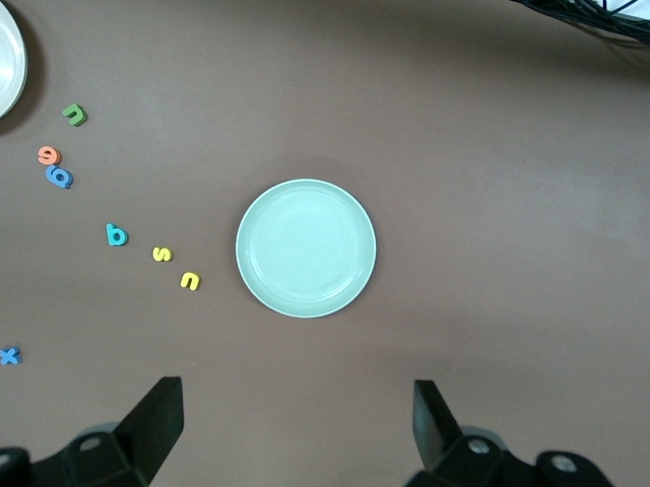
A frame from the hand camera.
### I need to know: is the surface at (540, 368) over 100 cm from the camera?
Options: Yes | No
No

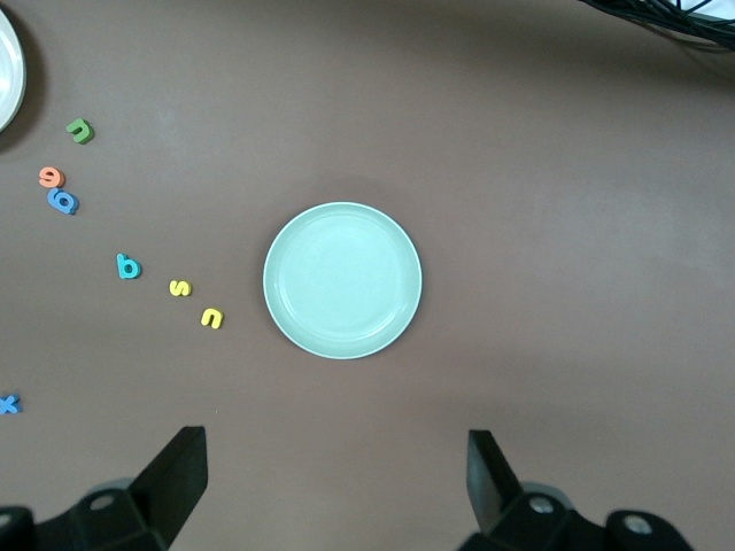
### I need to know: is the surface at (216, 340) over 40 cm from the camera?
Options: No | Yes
Yes

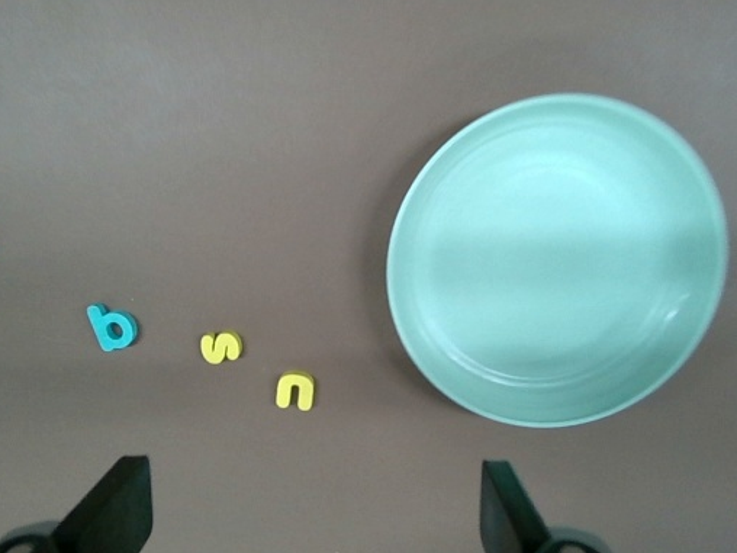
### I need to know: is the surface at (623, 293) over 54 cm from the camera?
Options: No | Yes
No

